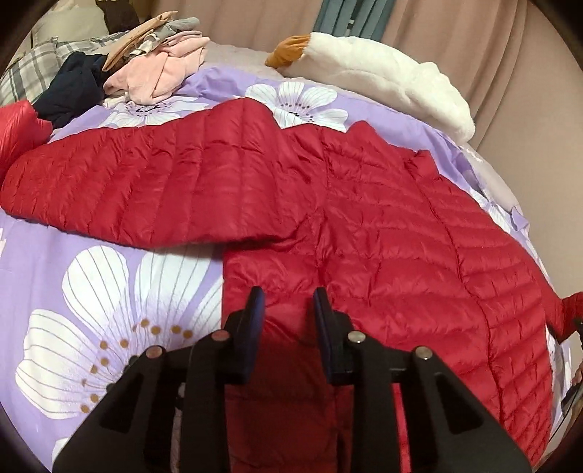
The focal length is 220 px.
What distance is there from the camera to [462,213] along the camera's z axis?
0.265 meters

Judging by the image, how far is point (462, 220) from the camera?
0.252 metres

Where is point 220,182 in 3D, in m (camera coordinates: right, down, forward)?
(-0.050, -0.039, 0.147)

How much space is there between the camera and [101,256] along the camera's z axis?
4.89 inches

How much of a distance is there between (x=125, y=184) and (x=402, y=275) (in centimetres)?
24.6

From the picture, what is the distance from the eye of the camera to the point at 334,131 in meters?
0.261

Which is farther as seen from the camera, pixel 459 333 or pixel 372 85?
pixel 372 85

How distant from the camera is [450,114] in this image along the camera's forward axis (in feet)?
1.316

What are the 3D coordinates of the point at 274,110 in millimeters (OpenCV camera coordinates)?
(-31, -222, 343)

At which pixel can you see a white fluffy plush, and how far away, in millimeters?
(383, 76), 402 millimeters

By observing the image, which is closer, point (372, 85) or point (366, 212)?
point (366, 212)

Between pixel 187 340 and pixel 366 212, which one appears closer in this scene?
pixel 187 340

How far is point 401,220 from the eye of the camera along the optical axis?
0.206 meters

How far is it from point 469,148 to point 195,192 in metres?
0.851

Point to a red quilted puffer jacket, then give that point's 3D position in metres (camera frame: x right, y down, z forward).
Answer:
(364, 226), at (0.063, -0.011, 0.189)

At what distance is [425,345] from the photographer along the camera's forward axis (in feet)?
0.384

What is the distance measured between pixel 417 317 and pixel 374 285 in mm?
40

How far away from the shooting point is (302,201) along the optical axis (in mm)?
175

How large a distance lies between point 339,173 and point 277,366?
20.0cm

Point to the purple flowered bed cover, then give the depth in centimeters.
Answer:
(109,291), 11.1 centimeters
